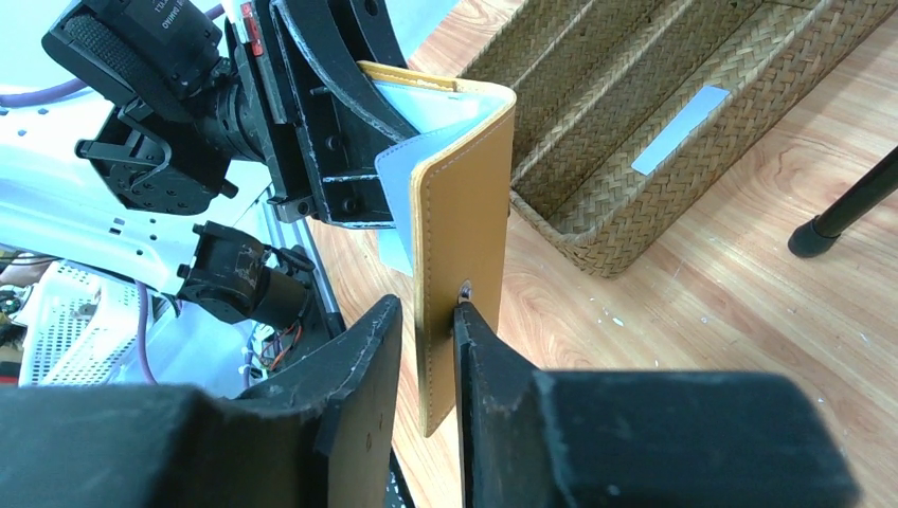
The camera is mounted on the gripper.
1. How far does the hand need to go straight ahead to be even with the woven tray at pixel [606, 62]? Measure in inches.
12.9
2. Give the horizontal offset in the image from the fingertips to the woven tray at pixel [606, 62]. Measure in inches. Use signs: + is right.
6.2
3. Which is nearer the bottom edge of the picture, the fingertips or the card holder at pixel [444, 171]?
the fingertips
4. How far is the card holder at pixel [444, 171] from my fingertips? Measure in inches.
2.0
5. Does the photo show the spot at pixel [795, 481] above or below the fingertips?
below
